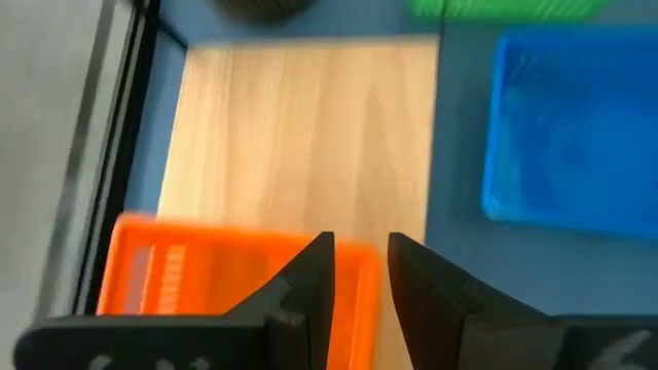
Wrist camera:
[request] Before grasping the orange basket at 236,278, what lateral and vertical alignment move is needed? Reply in plain English.
[reply] Move the gripper 8 centimetres left and 9 centimetres down.
[request] What distance along the pointing axis separates the jaws from the orange basket at 236,278? Reply in plain English.
[reply] Close to 10 centimetres.
